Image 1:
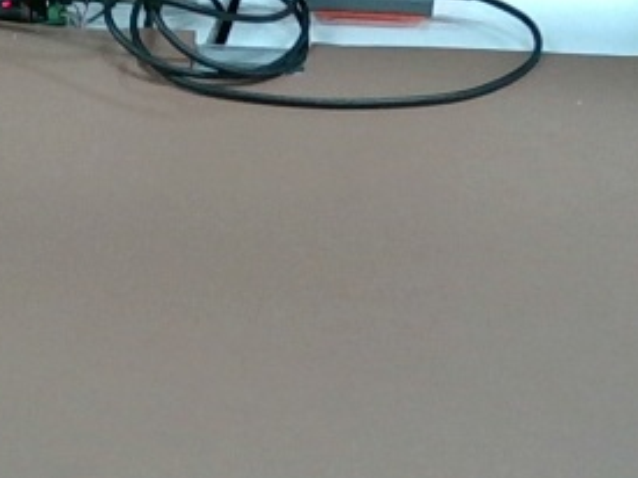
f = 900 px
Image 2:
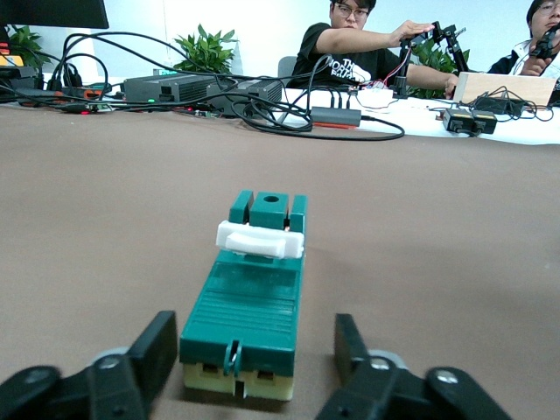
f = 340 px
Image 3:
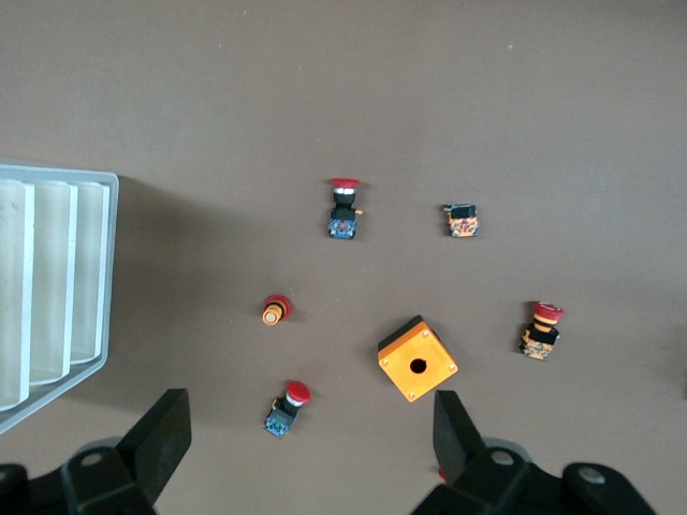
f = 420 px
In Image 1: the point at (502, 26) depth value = 66.0 centimetres
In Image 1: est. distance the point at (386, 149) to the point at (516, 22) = 18.4 centimetres
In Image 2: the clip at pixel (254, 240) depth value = 14.7 centimetres
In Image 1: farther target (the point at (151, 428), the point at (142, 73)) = The point at (142, 73)
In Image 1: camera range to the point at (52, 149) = 54.2 centimetres
